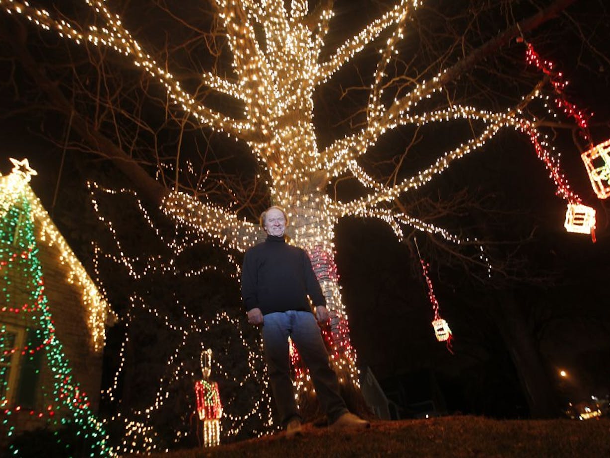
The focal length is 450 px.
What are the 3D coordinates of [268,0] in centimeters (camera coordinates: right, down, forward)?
(-62, -389, 762)

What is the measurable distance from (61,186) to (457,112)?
960cm

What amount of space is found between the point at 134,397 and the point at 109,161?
639 centimetres

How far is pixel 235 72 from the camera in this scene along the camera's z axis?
25.6 ft

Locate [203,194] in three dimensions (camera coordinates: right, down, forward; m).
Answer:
(-1.68, -0.57, 7.40)

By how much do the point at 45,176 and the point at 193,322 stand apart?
5503 mm

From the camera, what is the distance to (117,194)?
1198cm

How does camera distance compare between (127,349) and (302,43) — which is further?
(127,349)

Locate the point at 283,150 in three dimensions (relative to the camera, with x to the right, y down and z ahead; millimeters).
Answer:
(-342, -1219, 6976)

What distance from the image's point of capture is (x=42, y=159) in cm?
1149

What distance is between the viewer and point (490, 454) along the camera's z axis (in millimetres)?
2836

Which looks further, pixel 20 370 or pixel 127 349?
pixel 127 349

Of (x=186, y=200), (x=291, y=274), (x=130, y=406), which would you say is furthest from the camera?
(x=130, y=406)

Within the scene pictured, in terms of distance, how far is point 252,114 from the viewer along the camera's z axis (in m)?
7.11

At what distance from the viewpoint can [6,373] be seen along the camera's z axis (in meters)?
7.17

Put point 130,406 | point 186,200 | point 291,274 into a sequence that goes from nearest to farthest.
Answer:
point 291,274, point 186,200, point 130,406

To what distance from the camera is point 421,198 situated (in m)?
8.66

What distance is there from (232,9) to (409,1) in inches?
107

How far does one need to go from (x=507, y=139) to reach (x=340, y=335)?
673cm

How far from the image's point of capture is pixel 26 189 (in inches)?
321

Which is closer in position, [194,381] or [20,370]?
[20,370]

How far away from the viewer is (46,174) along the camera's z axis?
11578mm

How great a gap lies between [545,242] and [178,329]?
1409 cm
